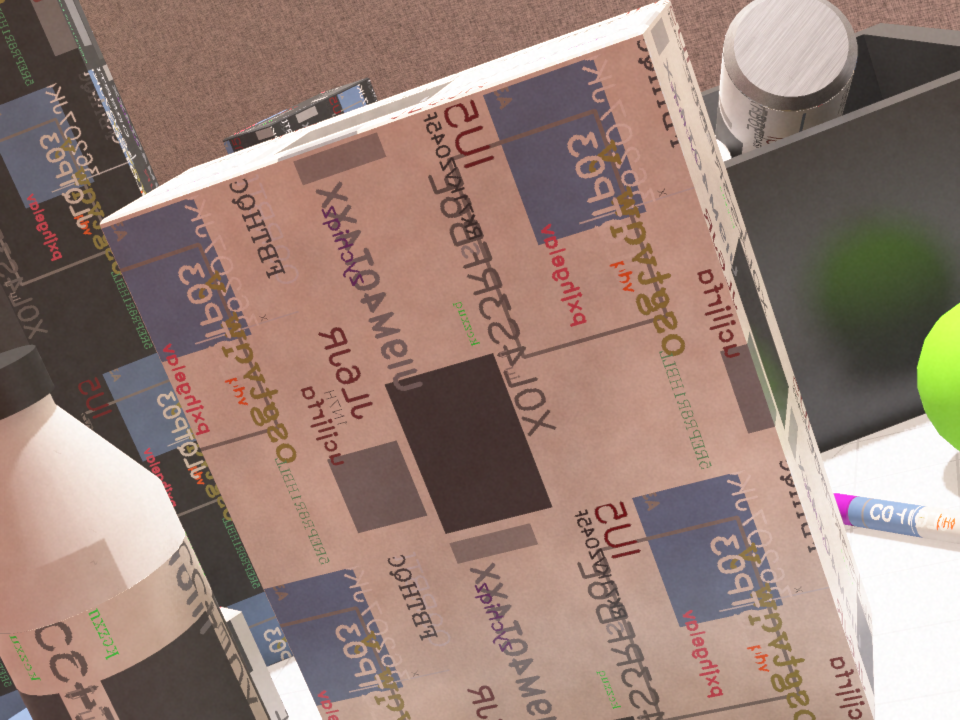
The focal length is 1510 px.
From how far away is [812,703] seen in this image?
1.350ft

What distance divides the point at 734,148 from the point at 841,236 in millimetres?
100

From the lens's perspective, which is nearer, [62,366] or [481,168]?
[481,168]

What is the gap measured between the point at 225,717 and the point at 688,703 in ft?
0.439

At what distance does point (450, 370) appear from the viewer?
401 millimetres

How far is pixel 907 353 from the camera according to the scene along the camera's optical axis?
585 millimetres

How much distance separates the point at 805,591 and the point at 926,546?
0.359 feet

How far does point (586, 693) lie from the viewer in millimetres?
426

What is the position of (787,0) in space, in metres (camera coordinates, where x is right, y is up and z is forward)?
(0.124, 0.145, 0.608)

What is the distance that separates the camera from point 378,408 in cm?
40.9

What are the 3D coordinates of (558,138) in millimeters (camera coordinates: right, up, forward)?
(19, 55, 372)

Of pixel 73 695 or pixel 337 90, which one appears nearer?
pixel 73 695

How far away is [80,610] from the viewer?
16.36 inches

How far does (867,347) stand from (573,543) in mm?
219

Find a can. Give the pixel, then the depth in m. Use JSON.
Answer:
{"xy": [783, 71], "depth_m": 0.600}

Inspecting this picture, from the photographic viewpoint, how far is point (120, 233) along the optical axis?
0.408 m

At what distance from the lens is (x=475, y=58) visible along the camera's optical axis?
3.972m

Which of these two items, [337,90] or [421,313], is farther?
[337,90]
